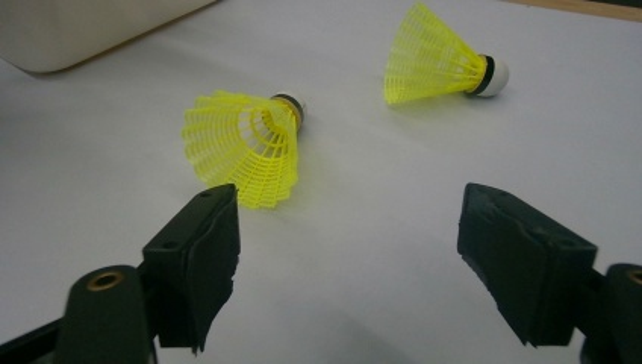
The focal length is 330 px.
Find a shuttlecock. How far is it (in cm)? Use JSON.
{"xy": [235, 153], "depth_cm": 19.1}
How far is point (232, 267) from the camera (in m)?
0.090
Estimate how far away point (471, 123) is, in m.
0.219
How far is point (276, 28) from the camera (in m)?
0.333
